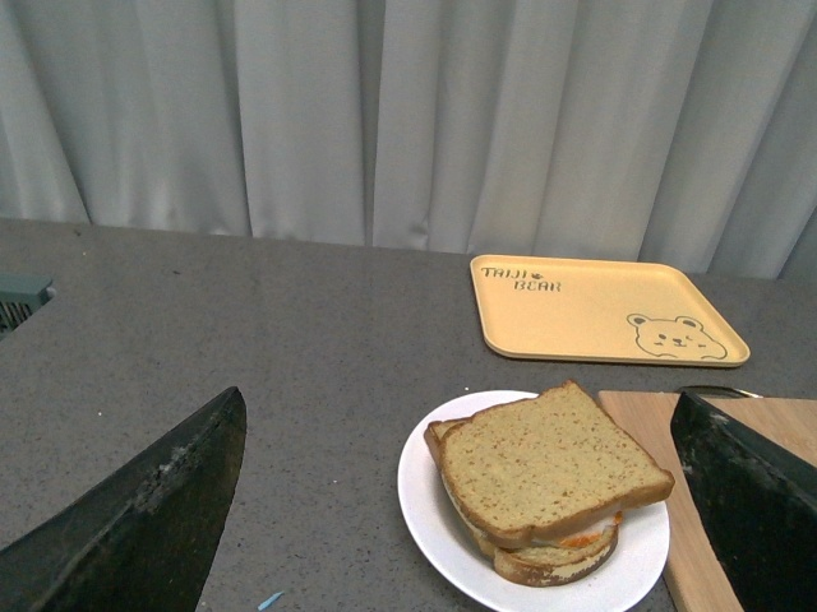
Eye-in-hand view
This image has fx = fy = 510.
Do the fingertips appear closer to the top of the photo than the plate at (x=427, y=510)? Yes.
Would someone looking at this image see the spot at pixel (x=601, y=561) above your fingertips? No.
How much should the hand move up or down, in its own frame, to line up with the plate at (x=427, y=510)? 0.233 meters down.
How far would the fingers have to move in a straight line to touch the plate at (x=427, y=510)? 0.286 meters.
